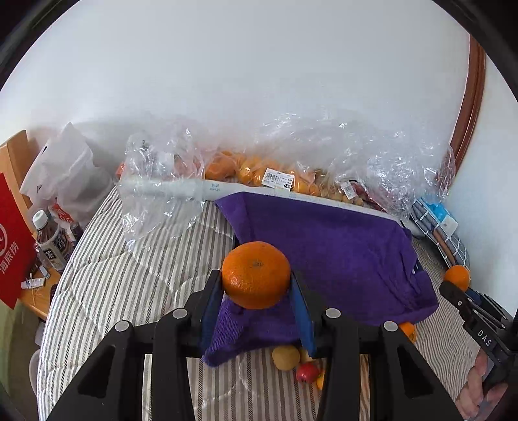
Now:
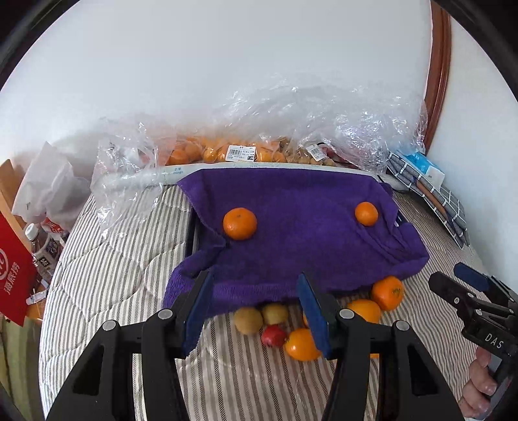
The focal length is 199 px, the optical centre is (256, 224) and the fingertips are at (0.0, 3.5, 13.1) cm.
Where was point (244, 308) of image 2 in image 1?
[283, 346]
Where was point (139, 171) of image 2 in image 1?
[173, 179]
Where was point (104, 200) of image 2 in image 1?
[132, 206]
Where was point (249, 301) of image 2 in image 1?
[285, 338]
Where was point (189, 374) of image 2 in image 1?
[222, 404]
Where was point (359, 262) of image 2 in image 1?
[378, 304]
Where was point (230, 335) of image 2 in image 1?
[265, 369]
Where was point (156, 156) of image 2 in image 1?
[201, 169]
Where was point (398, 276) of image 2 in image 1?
[412, 321]
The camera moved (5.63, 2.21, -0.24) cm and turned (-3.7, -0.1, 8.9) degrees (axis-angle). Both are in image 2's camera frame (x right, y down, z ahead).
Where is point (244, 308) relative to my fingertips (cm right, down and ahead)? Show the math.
In image 1: (283, 346)
Lens distortion: too large to triangulate
Depth ≈ 17.6 cm
Right of the camera ≈ -1.1 cm
Down from the camera ≈ 7.9 cm
From the fingertips = (right, down, depth) − fingertips = (-1.1, 7.9, 17.6) − (0.0, 3.5, 13.1) = (-1.1, 4.4, 4.5) cm
Would closing now pinch that exact spot? no
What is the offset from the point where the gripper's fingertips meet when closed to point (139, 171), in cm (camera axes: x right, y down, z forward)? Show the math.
In image 1: (173, 179)
Lens distortion: too large to triangulate
Depth ≈ 26.4 cm
Right of the camera ≈ -18.2 cm
Down from the camera ≈ -8.2 cm
From the fingertips = (right, down, depth) − fingertips = (-18.2, -8.2, 26.4) − (0.0, 3.5, 13.1) = (-18.2, -11.7, 13.3) cm
Would closing now pinch that exact spot? no
